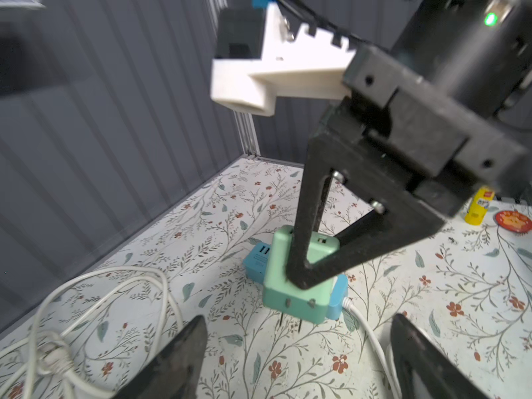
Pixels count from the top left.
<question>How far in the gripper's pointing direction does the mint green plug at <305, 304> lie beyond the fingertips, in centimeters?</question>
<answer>2.5</answer>
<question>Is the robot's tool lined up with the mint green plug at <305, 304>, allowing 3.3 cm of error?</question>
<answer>yes</answer>
